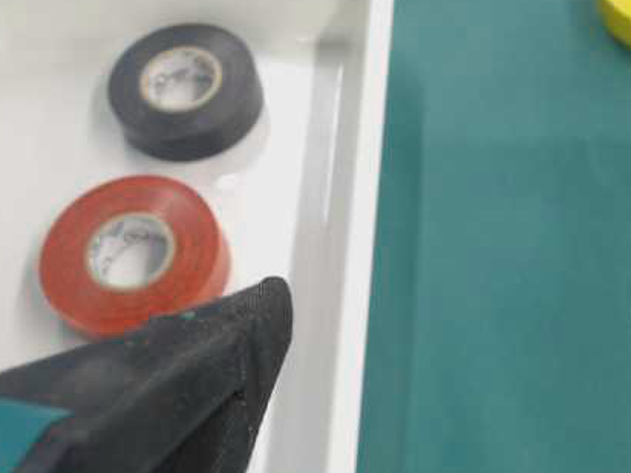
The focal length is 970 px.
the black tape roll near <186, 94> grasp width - 6.4 cm
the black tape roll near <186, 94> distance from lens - 46.6 cm
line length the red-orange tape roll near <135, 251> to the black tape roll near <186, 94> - 8.7 cm
